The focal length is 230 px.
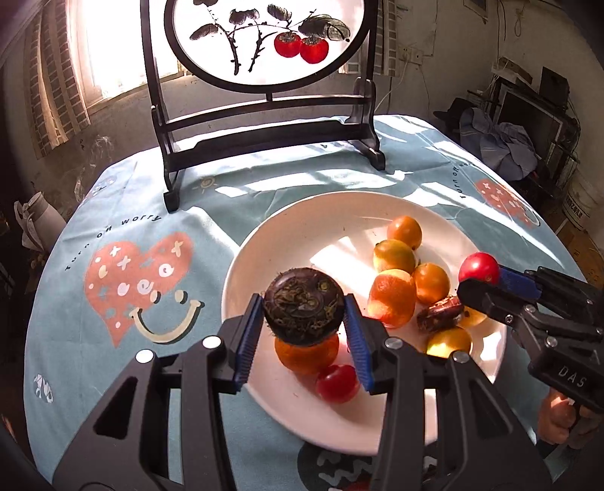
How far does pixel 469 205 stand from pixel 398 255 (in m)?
0.213

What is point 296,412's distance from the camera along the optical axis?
119mm

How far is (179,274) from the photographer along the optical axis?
0.218m

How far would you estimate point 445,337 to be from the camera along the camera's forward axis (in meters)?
0.137

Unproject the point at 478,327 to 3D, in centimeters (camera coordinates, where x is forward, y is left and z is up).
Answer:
(16.0, -16.7, -8.3)

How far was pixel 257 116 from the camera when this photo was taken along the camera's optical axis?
84.5cm

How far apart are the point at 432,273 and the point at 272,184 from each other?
0.767 feet

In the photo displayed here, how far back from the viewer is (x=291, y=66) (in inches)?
10.71

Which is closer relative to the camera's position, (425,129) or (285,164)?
(285,164)

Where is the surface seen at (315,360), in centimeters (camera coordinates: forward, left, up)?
(13.8, -0.8, -7.9)

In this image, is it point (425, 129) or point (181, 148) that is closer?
point (181, 148)

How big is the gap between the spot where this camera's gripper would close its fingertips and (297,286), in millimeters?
19

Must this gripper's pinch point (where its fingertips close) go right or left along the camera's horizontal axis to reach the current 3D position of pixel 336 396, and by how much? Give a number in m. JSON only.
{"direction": "right", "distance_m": 0.023}

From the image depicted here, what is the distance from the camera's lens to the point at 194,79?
67.7 cm

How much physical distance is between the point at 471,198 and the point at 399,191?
0.130 m

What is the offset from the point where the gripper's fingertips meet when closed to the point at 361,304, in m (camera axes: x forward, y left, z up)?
(0.065, -0.052, -0.023)

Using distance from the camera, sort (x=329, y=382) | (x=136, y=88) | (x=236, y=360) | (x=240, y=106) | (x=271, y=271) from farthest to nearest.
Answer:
(x=136, y=88)
(x=240, y=106)
(x=271, y=271)
(x=329, y=382)
(x=236, y=360)

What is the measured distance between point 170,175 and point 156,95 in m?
0.128

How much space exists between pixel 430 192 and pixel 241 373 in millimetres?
348

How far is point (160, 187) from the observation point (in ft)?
1.097

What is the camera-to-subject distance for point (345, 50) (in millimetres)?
253

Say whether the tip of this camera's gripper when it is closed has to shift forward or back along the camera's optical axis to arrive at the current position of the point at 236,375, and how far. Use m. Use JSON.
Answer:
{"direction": "back", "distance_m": 0.064}

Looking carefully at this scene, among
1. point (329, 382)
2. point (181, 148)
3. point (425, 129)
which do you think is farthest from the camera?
point (425, 129)

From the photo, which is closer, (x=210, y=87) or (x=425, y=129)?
(x=425, y=129)

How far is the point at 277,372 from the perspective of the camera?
0.482ft

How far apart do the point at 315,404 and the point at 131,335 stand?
6.93 inches

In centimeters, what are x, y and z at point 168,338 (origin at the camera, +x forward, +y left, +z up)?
(17.0, 12.0, -8.9)
